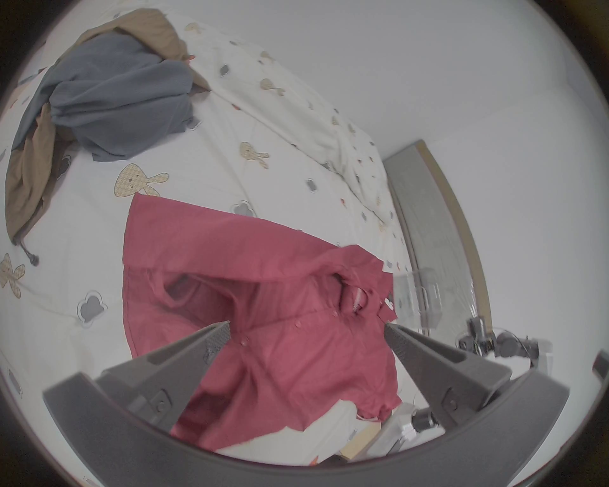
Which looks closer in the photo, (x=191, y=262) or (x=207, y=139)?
(x=191, y=262)

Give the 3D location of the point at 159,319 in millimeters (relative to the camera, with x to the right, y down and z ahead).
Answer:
(-168, 87, 142)

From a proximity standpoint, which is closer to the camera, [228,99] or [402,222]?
[228,99]

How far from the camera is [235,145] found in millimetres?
310

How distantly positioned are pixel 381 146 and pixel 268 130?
1.075 metres

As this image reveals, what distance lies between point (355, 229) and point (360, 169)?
25.4 cm

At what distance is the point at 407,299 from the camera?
56.7 centimetres

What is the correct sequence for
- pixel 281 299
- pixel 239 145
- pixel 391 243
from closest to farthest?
pixel 281 299, pixel 239 145, pixel 391 243

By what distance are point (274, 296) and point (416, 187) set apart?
1.215m

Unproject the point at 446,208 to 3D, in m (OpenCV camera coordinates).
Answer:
(0.892, -0.227, 0.820)

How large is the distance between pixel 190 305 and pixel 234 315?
59 millimetres

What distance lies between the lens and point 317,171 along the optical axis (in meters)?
0.503

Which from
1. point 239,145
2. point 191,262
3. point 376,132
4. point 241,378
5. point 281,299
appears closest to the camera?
point 191,262

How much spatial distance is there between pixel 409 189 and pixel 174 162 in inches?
51.07

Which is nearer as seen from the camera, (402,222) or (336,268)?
(336,268)

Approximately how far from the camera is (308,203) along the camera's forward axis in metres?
0.414

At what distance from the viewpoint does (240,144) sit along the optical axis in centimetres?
32.2

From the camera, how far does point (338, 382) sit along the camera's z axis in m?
0.272

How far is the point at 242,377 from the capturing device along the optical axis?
179 mm

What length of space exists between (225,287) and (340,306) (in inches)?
9.94

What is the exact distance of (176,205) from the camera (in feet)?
0.571

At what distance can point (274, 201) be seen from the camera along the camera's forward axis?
339 millimetres

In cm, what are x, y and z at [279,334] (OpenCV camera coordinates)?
(-3.9, 14.3, 24.1)
